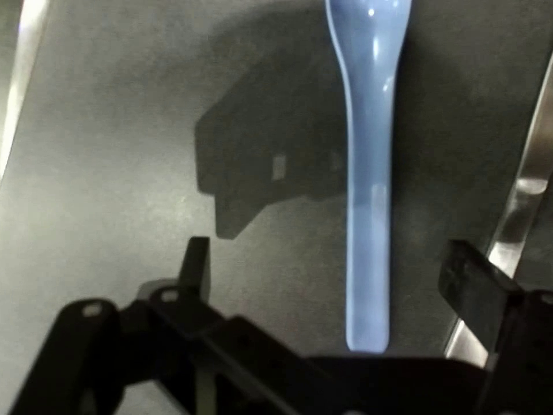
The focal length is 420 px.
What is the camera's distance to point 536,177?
160 mm

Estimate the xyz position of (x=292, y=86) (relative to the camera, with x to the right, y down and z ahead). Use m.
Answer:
(0.006, -0.044, 0.153)

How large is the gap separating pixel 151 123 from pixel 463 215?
125mm

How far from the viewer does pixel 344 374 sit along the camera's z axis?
3.45 inches

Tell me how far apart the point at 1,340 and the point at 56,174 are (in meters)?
0.097

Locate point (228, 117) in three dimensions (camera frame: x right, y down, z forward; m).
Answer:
(-0.018, -0.034, 0.158)

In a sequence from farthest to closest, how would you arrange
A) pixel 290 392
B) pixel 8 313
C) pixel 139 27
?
pixel 8 313, pixel 139 27, pixel 290 392

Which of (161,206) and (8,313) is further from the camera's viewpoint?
(8,313)

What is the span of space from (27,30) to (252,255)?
120mm

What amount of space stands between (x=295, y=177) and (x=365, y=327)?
7.0 cm

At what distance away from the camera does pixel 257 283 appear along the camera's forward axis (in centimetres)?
18.3

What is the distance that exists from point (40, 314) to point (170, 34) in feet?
0.467

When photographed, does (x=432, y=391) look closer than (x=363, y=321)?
Yes

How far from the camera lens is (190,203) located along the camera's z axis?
17.1cm

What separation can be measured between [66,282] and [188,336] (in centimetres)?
12.0

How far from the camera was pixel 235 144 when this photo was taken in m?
0.162

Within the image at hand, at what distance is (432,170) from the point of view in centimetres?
16.1

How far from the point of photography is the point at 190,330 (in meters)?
0.096

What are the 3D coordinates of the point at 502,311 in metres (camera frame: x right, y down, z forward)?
(0.066, 0.030, 0.128)

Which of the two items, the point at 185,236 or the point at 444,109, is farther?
the point at 185,236

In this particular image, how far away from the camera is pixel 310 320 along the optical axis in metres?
0.187

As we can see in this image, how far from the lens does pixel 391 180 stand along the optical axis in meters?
0.162

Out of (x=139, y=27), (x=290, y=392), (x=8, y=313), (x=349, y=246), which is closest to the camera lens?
(x=290, y=392)
